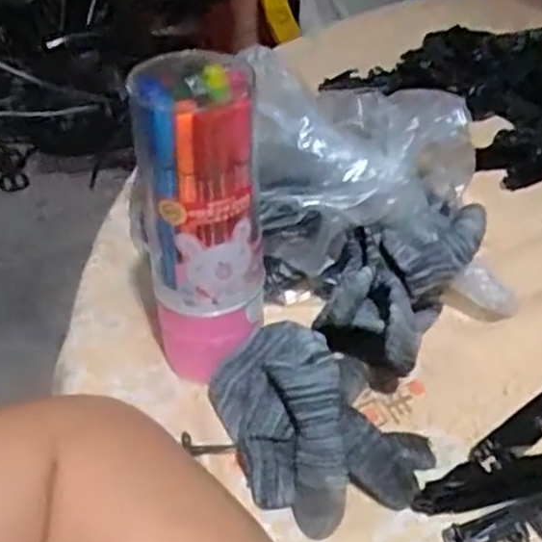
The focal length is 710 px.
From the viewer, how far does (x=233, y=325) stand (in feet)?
1.22

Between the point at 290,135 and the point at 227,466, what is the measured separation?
0.18 metres

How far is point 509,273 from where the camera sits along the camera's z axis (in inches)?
18.63

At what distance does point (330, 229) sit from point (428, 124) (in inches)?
3.39

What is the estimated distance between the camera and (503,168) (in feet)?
1.84

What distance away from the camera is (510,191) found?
54.4 cm

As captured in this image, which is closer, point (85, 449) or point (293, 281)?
point (85, 449)

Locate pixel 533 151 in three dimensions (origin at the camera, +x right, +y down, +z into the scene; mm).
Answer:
(217, -98, 578)

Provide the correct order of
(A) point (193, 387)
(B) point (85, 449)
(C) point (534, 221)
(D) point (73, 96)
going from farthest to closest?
1. (D) point (73, 96)
2. (C) point (534, 221)
3. (A) point (193, 387)
4. (B) point (85, 449)

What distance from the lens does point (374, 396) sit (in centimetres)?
39.8

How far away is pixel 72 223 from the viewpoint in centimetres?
167.8

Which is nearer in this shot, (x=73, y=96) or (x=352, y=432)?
(x=352, y=432)

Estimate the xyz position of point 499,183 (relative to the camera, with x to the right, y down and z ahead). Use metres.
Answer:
(0.178, -0.068, 0.547)

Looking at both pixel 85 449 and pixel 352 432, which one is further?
pixel 352 432

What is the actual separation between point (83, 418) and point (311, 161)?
18.2cm

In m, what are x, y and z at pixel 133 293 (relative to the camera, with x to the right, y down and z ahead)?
(-0.088, 0.014, 0.459)

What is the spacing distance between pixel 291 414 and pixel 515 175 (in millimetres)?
316

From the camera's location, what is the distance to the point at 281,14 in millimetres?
1431

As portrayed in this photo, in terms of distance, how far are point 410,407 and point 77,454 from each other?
0.597 ft

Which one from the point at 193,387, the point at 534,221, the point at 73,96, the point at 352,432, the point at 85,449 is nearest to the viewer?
the point at 85,449

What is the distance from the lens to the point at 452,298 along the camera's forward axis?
44.7cm

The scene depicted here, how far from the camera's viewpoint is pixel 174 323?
371 millimetres

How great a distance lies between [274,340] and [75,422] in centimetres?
11.5
